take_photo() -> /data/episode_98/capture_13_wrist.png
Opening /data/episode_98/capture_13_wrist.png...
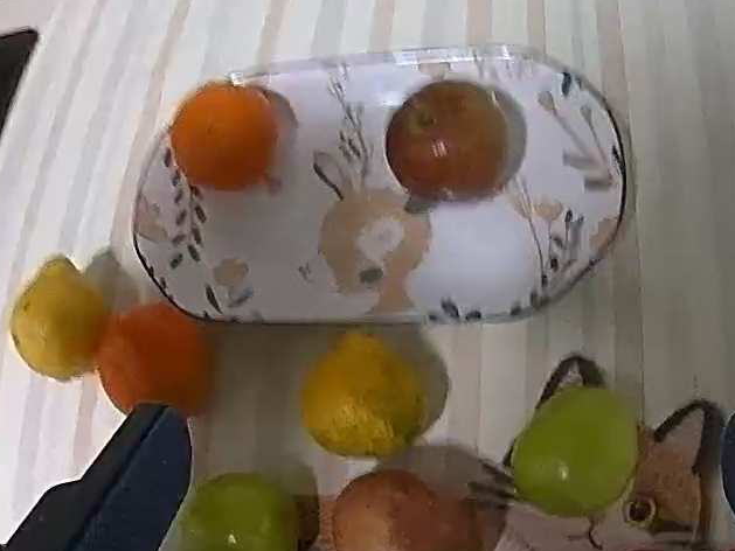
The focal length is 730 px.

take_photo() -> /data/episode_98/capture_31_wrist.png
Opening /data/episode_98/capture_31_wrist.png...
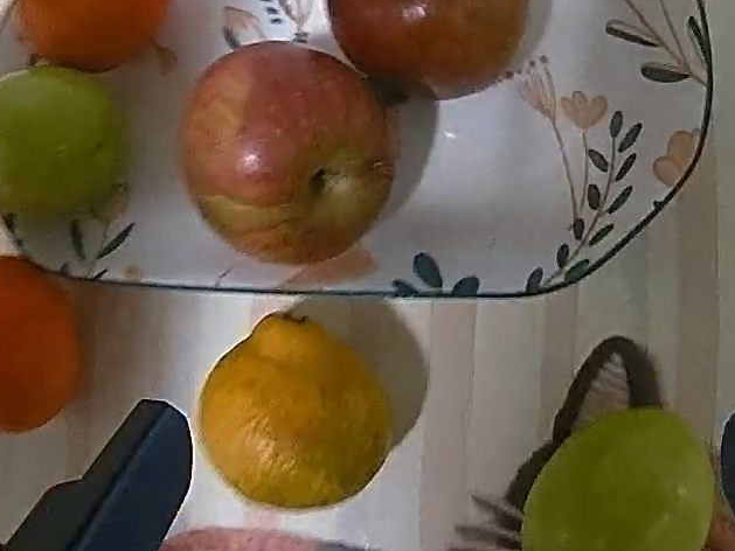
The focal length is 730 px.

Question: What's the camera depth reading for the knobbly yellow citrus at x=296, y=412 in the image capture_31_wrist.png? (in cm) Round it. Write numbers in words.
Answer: Nineteen centimetres

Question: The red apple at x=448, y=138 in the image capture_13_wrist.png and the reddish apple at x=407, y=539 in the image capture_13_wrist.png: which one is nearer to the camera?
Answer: The reddish apple

